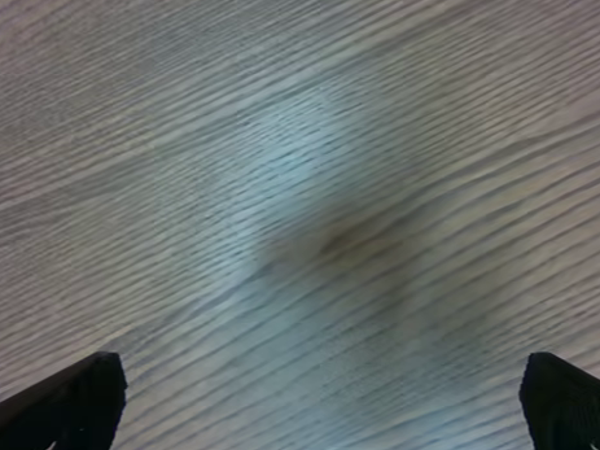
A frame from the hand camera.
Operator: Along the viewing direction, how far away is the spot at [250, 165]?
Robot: 9.7 in.
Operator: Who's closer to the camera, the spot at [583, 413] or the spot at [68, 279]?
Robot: The spot at [583, 413].
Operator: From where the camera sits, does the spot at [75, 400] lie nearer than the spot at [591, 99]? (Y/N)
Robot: Y.
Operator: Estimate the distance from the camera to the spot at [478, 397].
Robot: 9.8 in.
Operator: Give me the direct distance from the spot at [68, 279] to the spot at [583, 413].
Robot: 10.6 in.
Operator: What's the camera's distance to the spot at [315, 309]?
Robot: 9.9 in.
